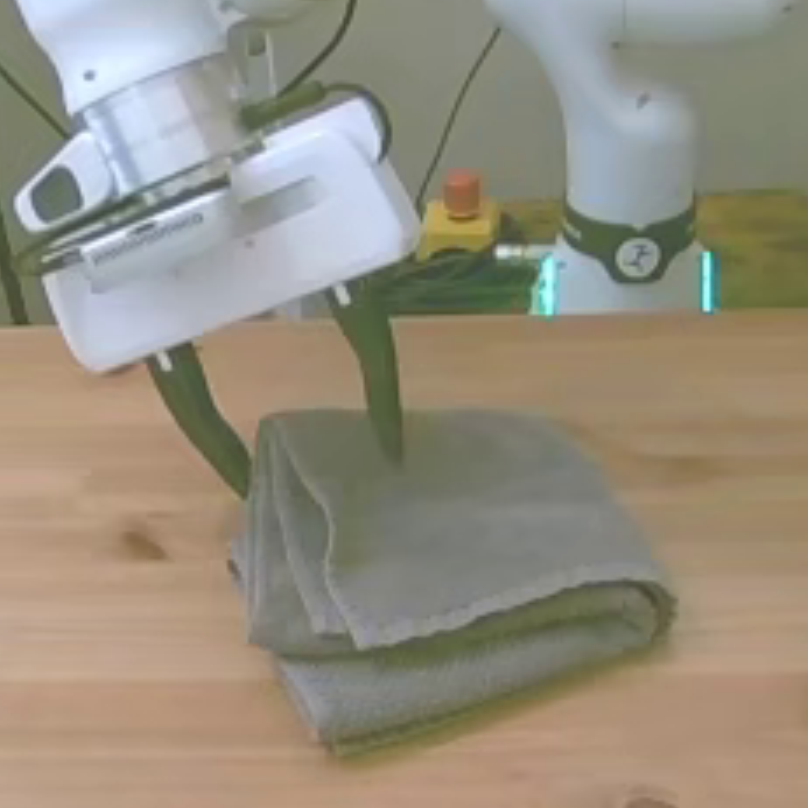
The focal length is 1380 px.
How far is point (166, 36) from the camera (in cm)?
65.7
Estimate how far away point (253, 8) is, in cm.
69.0
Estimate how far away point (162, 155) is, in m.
0.662
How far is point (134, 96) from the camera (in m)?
0.654
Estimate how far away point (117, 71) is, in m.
0.653
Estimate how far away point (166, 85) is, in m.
0.656
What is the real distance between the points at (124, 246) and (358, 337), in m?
0.131
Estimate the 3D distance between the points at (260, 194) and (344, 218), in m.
0.045
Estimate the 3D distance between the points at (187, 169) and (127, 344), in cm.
10.7
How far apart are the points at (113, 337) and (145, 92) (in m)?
0.138
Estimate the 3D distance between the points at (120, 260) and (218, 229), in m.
0.059
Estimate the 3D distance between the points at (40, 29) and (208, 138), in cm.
9.4
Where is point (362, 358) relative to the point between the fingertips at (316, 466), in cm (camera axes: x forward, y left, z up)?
-4.0, -2.6, 5.7
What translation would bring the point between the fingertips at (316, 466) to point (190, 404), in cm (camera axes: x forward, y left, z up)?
-0.7, 6.7, 3.4
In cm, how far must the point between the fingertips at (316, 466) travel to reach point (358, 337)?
8.4
